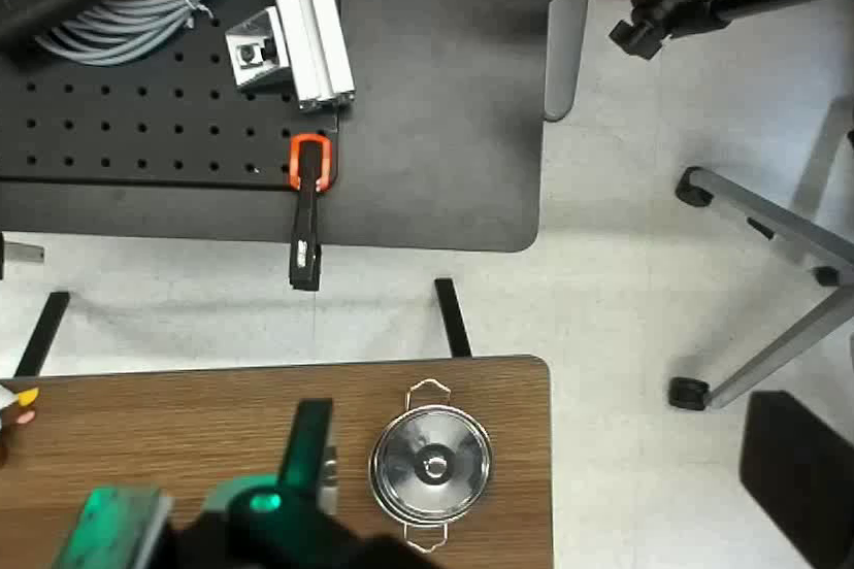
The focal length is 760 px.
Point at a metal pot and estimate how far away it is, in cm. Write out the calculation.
Location: (430, 462)
Endpoints: (389, 515), (467, 413)
Apparent span = sqrt((467 - 389)**2 + (515 - 413)**2) = 128 px
Physical span ~ 10.3 cm
Distance from the camera = focal length * physical span / apparent span = 760 * 10.3 / 128 = 61.2 cm
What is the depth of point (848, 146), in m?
1.344
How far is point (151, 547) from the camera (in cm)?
10.3
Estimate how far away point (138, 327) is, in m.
1.287
